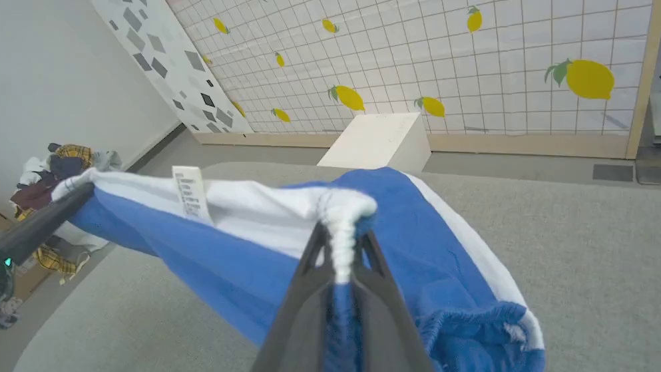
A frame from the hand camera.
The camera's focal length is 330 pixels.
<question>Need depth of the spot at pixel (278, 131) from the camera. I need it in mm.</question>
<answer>Roughly 1317 mm from the viewpoint.</answer>
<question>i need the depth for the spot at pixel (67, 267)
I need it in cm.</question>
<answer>The depth is 142.1 cm.</answer>
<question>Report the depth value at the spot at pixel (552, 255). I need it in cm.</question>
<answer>About 25.6 cm.</answer>
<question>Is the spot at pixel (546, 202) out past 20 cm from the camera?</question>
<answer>yes</answer>
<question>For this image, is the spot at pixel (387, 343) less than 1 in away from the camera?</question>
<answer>no</answer>
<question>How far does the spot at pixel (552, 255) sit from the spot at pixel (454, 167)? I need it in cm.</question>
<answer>Approximately 66.2 cm.</answer>
